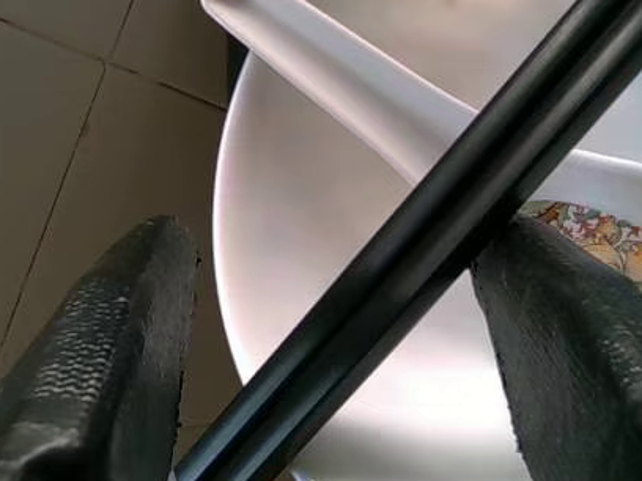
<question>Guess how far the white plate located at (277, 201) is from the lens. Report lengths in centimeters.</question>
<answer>16.0 cm</answer>
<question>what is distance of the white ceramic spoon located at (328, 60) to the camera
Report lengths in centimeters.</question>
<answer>14.3 cm</answer>
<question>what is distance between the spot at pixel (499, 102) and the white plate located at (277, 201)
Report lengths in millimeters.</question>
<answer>75 mm</answer>
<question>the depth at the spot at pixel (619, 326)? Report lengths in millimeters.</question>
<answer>69 mm</answer>
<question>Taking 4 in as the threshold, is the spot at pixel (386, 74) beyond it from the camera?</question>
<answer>yes</answer>
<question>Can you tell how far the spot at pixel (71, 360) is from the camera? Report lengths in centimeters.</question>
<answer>6.3 cm</answer>
